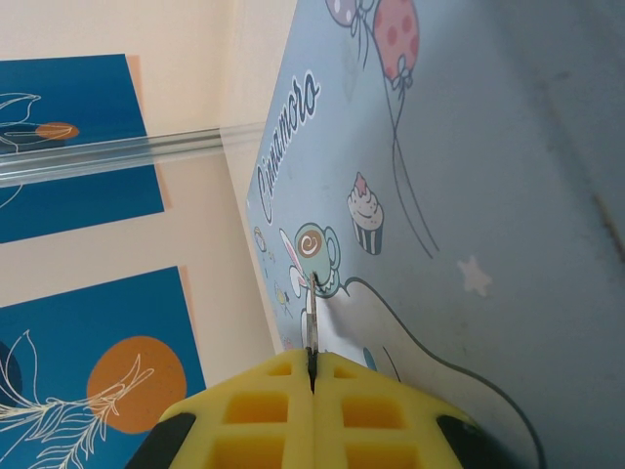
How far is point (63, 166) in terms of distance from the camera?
69.1 centimetres

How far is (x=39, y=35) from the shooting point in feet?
1.389

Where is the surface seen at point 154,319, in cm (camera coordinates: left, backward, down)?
(28.4, -69.7, 15.6)

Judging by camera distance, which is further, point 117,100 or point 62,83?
point 117,100

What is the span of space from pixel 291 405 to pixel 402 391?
0.021 meters

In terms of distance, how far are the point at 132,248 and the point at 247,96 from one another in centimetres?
40.8

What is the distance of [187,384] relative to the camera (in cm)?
69.1

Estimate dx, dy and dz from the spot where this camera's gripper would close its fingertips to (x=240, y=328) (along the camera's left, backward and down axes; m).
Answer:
(0.135, -0.639, 0.146)

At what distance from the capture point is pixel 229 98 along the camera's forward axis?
56.2 centimetres

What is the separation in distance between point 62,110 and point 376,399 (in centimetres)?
66.6

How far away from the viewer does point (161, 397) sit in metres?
0.676

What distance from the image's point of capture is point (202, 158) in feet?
2.549

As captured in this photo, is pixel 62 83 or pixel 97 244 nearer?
pixel 62 83

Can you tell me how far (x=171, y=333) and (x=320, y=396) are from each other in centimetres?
69.8

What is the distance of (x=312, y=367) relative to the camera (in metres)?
0.082

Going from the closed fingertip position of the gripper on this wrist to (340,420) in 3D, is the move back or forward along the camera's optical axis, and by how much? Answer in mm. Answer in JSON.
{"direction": "back", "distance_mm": 31}

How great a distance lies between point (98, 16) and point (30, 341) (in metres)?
0.532

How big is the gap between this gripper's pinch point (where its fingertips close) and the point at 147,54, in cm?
53.0

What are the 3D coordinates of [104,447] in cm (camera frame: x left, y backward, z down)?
(34.6, -63.9, 35.8)

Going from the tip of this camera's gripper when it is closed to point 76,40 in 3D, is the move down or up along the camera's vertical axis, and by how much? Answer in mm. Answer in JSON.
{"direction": "up", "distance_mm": 260}

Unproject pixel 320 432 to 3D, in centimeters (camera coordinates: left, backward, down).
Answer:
(-0.2, -6.0, 3.1)

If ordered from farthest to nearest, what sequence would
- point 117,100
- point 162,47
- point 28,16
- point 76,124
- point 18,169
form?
point 18,169 → point 76,124 → point 117,100 → point 162,47 → point 28,16

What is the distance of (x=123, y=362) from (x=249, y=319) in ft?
0.758

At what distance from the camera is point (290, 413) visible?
0.213ft

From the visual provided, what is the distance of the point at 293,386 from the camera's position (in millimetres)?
73

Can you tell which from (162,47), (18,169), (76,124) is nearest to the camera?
(162,47)

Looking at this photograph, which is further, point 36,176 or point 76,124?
point 36,176
